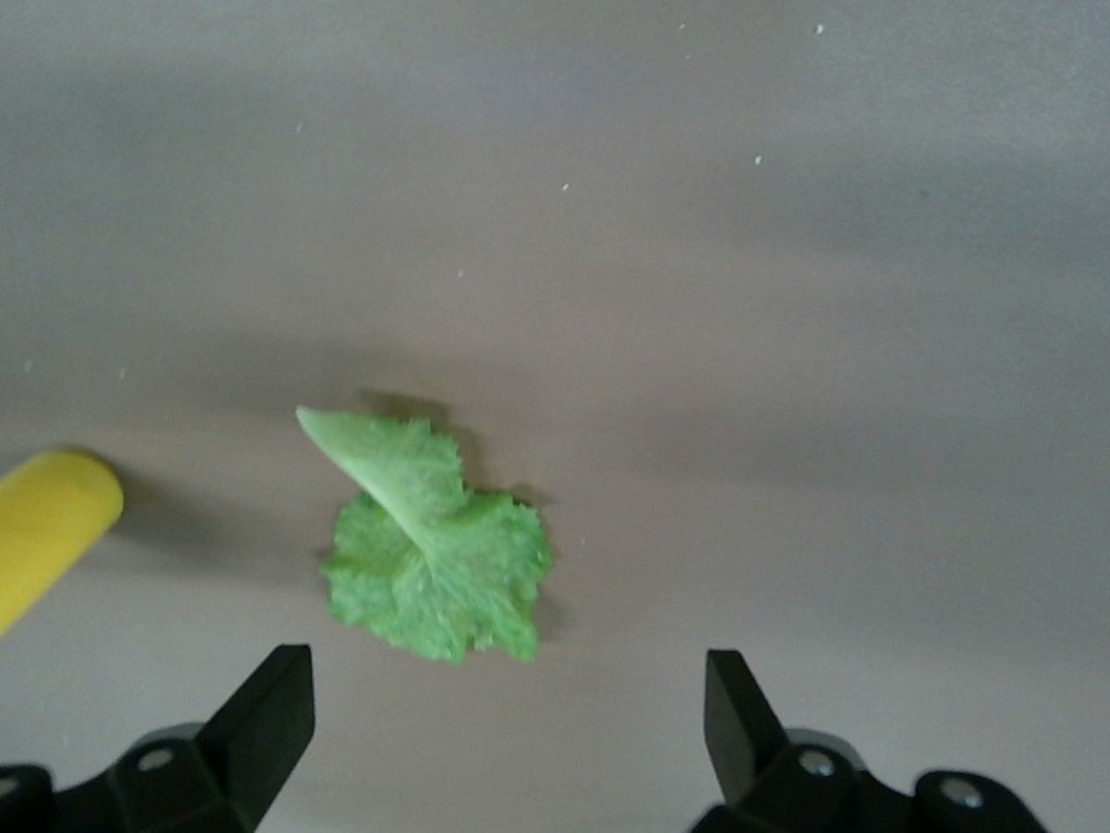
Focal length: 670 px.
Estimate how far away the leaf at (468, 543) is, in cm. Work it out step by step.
True span ≈ 10.8 cm
Edges: (335, 530), (551, 552)
Span in the image = √((551 - 335)² + (552 - 530)²) = 217 px
Depth = focal length × true span / span in the image = 670 × 10.8 / 217 = 33.3 cm
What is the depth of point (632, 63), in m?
0.238
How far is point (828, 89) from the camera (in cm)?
23.8
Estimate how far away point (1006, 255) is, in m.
0.262
